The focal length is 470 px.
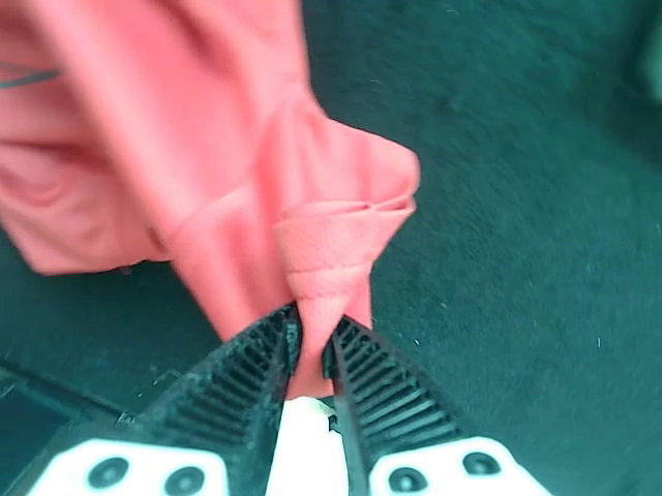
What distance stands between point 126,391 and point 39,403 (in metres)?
0.042

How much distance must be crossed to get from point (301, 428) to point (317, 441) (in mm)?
11

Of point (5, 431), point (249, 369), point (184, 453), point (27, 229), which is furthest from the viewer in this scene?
point (5, 431)

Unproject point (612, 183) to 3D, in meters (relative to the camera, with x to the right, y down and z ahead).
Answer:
(0.126, -0.030, 0.218)

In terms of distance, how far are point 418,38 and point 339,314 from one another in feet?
0.441

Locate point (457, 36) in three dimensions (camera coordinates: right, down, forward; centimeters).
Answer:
(4.9, -9.0, 20.0)

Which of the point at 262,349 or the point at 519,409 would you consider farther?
the point at 519,409

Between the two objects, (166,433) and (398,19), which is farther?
(398,19)

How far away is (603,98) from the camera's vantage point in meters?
0.208

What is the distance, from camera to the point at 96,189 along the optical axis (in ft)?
0.583

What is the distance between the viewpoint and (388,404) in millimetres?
94

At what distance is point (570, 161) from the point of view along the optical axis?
0.706 feet

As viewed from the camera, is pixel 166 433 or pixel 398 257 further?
pixel 398 257

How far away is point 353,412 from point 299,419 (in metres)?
0.161

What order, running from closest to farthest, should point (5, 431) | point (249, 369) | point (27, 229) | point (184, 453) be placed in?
point (184, 453) < point (249, 369) < point (27, 229) < point (5, 431)

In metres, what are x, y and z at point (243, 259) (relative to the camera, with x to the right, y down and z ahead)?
(-0.033, 0.004, 0.157)

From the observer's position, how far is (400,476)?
7.5 cm

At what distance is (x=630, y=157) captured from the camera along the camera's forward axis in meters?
0.215

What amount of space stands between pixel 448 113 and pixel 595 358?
14.8 centimetres

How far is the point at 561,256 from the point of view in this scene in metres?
0.227

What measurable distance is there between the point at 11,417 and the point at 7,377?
0.066 ft

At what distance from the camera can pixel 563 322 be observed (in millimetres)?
236

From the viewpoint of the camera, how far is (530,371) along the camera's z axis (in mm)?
243
